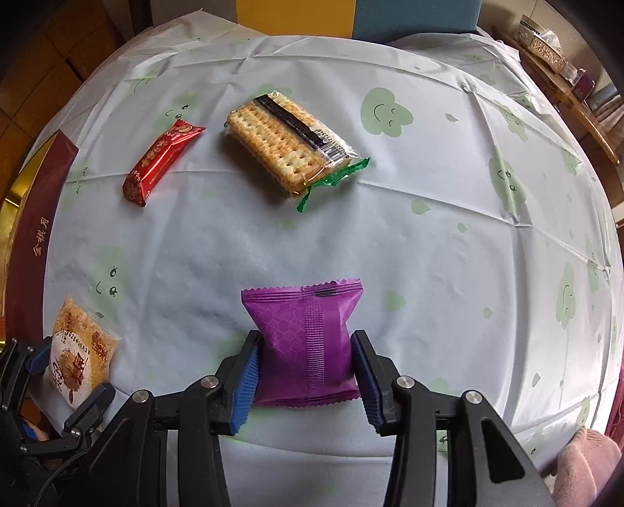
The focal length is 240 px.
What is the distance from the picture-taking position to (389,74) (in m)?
0.17

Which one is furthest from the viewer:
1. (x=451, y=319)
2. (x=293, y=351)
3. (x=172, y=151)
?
(x=172, y=151)

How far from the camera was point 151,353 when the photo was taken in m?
0.12

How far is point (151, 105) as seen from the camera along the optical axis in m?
0.17

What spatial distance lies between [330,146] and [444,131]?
4.42 inches

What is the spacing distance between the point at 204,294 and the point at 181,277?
0.02 m

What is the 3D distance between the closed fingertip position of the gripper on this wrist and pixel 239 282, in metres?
0.05

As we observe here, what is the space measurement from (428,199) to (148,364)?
0.21 meters

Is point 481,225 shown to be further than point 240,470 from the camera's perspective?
Yes

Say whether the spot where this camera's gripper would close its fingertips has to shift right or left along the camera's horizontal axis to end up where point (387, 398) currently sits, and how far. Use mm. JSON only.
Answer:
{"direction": "right", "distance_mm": 25}

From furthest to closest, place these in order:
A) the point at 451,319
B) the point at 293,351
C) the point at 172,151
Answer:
the point at 172,151 > the point at 451,319 > the point at 293,351

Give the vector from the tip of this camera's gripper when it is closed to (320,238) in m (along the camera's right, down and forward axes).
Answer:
(0.007, -0.056, 0.007)

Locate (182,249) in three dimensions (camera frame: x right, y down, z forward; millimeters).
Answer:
(-78, -14, 137)

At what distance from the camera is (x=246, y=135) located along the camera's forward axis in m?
0.14

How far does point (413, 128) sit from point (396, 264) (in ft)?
0.39

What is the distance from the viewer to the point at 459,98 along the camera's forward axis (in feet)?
0.53

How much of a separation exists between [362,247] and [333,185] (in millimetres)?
40

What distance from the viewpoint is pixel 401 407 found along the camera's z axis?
65 millimetres

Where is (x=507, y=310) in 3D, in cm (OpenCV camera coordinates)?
(13.9, 2.6, 12.1)

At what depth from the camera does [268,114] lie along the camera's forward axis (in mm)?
139

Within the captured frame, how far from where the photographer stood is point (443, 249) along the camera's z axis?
0.13 m

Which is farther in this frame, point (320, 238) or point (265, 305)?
point (320, 238)

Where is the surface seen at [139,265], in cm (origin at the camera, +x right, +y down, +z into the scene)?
(-11.4, -0.5, 13.5)

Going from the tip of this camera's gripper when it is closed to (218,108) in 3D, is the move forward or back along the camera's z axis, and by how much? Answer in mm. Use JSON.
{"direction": "forward", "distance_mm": 34}

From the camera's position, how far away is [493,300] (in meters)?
0.12

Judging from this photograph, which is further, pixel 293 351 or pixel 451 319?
pixel 451 319

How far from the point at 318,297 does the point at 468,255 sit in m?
0.11
